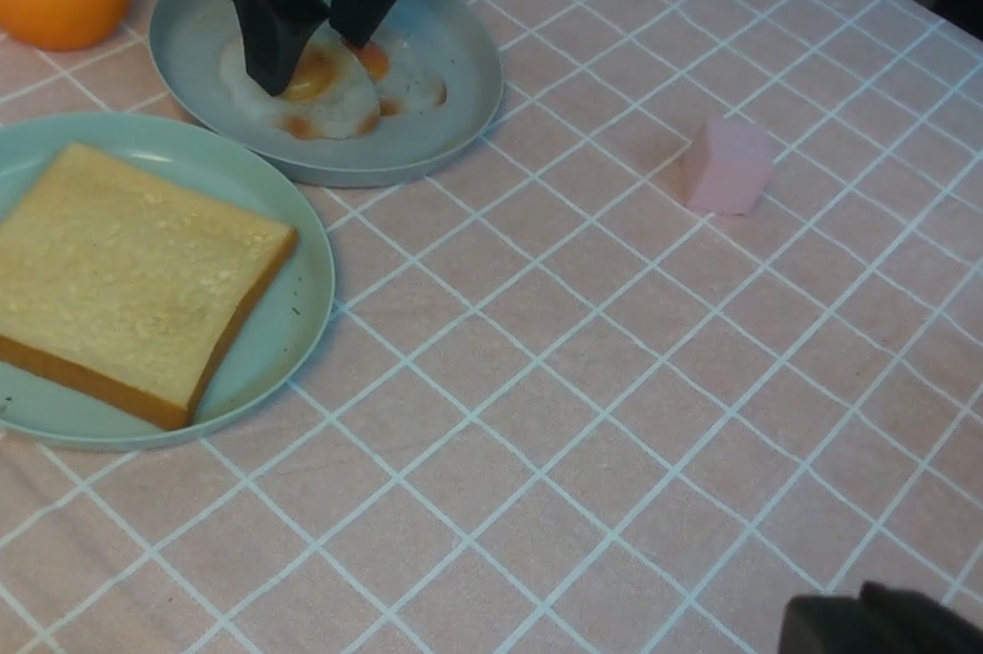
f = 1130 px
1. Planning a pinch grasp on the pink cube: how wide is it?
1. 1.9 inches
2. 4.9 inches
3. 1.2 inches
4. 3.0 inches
1
